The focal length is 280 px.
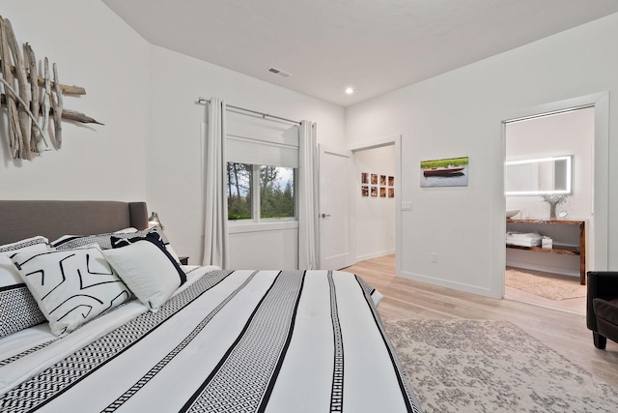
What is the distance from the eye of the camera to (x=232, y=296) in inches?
59.4

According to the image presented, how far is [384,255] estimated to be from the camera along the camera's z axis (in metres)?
5.74

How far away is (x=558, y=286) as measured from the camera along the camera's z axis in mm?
3611

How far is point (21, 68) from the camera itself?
1.72 meters

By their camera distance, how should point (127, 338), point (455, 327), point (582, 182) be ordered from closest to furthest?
point (127, 338) → point (455, 327) → point (582, 182)

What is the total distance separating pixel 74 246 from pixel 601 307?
356cm

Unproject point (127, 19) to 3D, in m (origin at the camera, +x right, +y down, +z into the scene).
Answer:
(-1.67, -1.72, 2.56)

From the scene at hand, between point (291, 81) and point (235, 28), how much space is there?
1.30m

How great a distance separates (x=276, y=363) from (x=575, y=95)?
3620mm

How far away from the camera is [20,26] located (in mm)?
1779

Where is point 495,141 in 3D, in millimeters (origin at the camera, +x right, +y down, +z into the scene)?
(2171, -752, 3229)

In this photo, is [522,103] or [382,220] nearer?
[522,103]

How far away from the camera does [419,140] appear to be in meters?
3.92

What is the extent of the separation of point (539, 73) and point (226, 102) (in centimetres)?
352

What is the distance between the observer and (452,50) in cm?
310

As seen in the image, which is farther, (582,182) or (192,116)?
(582,182)

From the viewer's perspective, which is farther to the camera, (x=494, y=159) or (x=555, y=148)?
(x=555, y=148)

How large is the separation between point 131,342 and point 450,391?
1.73 metres

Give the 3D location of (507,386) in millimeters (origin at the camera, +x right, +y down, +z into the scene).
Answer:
(1203, 1089, 1686)

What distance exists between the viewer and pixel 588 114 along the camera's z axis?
3.96 meters

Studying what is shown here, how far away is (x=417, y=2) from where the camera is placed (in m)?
2.34

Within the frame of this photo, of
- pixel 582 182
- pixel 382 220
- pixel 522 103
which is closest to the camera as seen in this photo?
pixel 522 103

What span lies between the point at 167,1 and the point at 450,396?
11.6 feet
